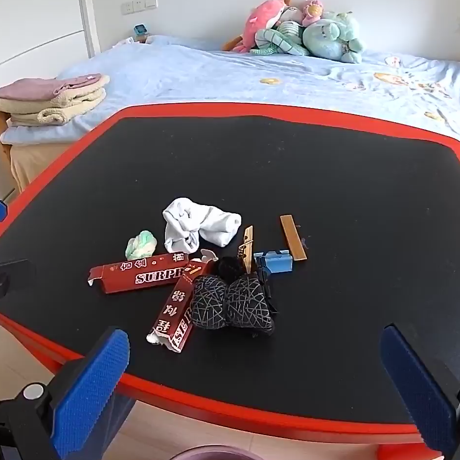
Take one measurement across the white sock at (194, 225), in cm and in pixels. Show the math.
True size ~ 6.7 cm
Edges: (166, 225), (240, 225)
Size in pixels = 240 - 166 = 74 px
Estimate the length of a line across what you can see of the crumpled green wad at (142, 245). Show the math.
True size ~ 3.3 cm
Edges: (125, 257), (155, 237)
Size in pixels = sqrt((155 - 125)**2 + (257 - 237)**2) = 36 px
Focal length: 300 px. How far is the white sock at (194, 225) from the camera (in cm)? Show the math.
Depth = focal length * true size / size in pixels = 300 * 6.7 / 74 = 27.2 cm
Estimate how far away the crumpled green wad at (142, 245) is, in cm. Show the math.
Depth = focal length * true size / size in pixels = 300 * 3.3 / 36 = 27.5 cm
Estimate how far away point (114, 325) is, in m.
0.224
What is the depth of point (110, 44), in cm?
158.9
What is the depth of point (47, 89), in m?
0.650
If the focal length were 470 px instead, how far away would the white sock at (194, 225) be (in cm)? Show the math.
Depth = focal length * true size / size in pixels = 470 * 6.7 / 74 = 42.6 cm
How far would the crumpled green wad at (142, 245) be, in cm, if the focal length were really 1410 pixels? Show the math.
Depth = focal length * true size / size in pixels = 1410 * 3.3 / 36 = 129.2 cm
